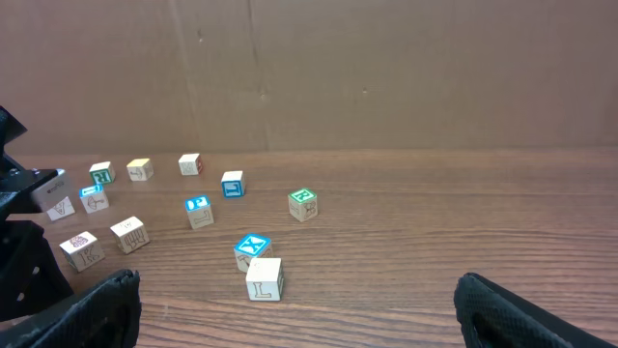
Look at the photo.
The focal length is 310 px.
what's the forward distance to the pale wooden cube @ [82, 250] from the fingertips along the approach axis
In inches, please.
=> About 8.4 inches.
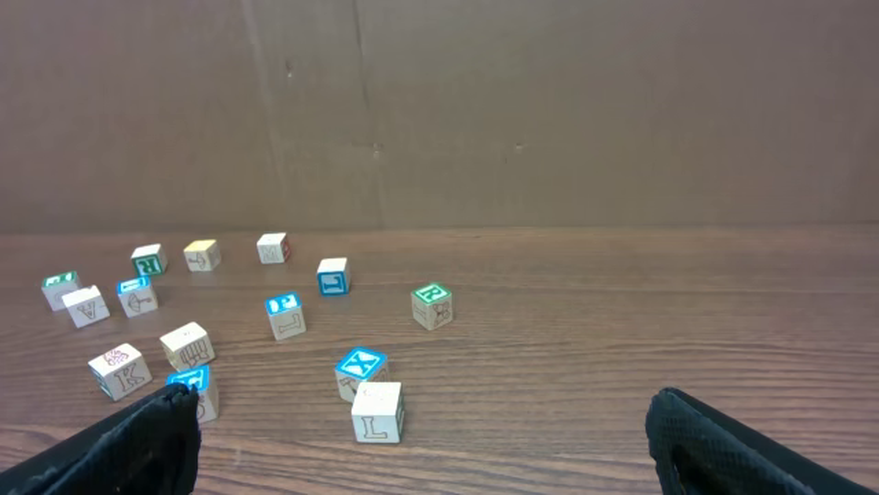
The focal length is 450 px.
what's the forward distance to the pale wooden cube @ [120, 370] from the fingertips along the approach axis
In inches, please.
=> About 8.3 inches.
